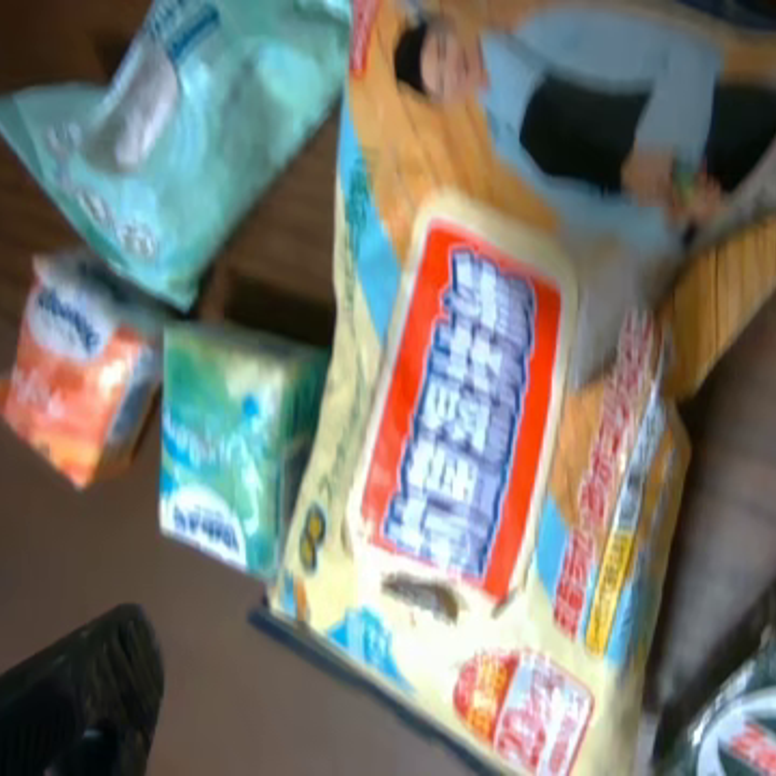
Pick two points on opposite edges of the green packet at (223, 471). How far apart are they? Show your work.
Real size ~ 7.5 cm
Endpoints: (208, 553), (249, 333)
Apparent size = sqrt((249 - 208)**2 + (553 - 333)**2) = 224 px
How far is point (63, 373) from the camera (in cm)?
23.6
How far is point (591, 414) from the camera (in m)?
0.14
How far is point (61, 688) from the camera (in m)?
0.07
